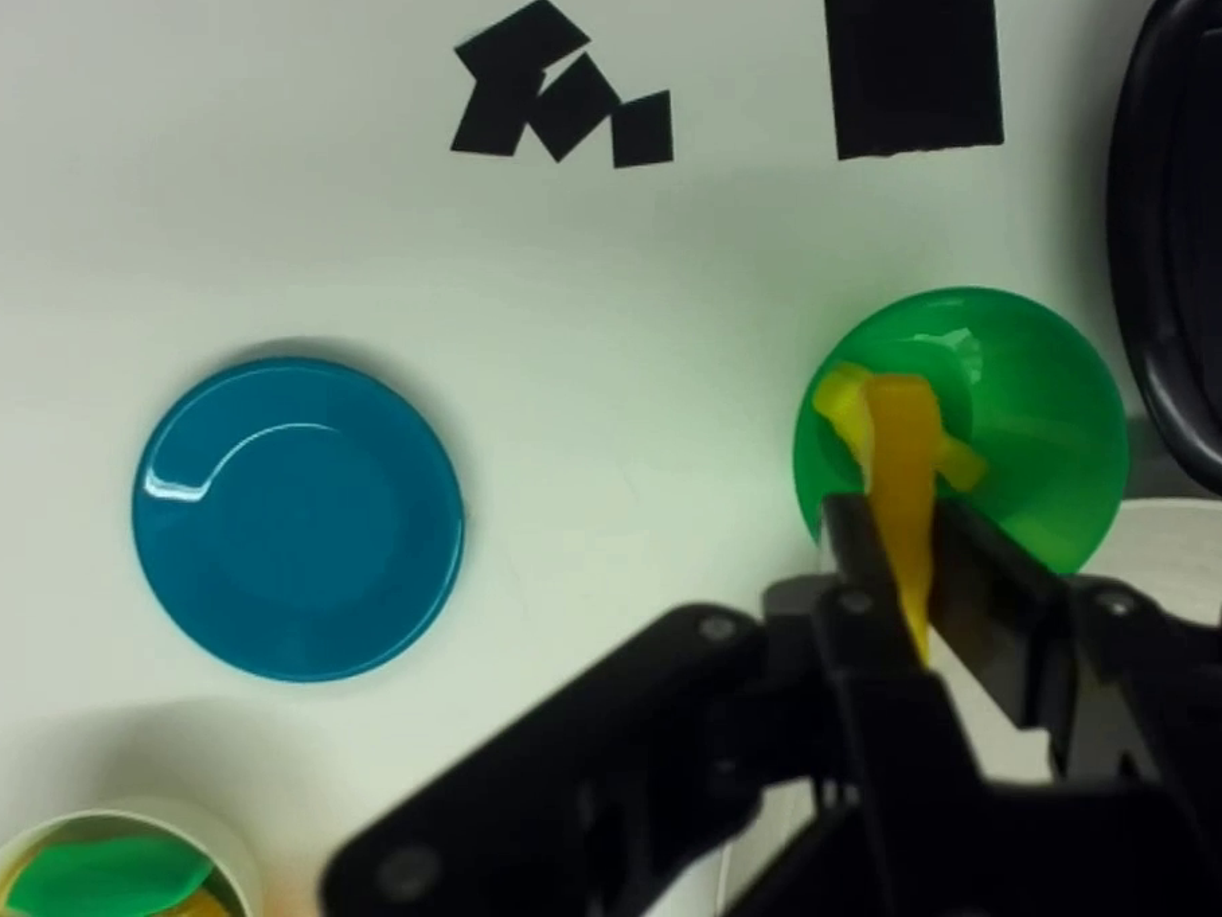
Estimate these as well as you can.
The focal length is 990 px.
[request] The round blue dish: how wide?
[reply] 9.8 cm.
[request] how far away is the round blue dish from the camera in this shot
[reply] 29.8 cm.
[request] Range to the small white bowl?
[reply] 29.2 cm.
